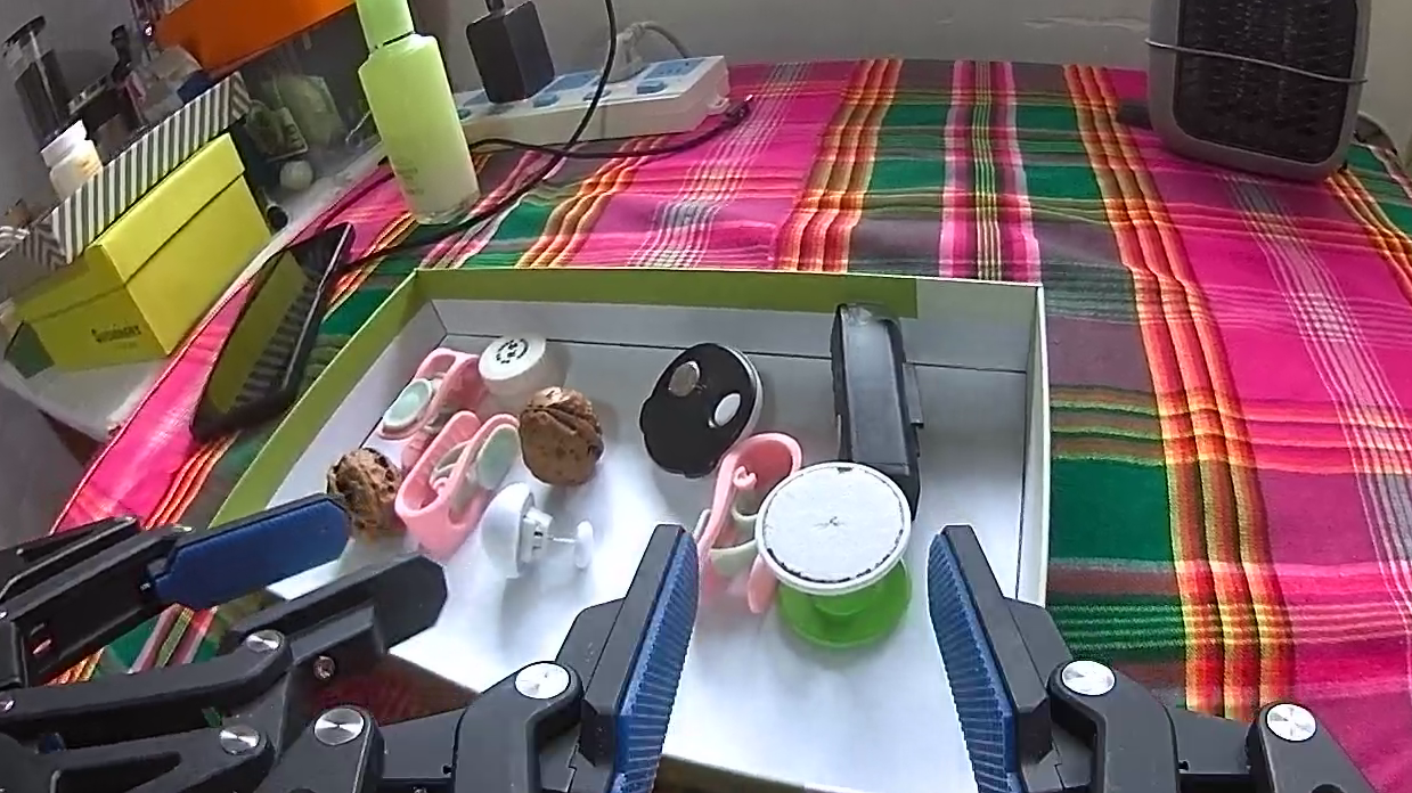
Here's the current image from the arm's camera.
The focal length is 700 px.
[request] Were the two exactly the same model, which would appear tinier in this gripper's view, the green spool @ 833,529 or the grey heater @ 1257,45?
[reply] the grey heater
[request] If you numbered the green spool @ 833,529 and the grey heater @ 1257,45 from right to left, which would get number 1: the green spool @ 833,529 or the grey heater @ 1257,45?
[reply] the grey heater
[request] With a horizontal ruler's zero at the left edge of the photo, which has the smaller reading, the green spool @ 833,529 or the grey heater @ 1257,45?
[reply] the green spool
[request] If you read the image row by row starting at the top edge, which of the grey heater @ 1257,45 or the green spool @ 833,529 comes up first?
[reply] the grey heater
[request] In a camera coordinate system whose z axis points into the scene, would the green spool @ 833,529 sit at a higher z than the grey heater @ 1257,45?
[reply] no
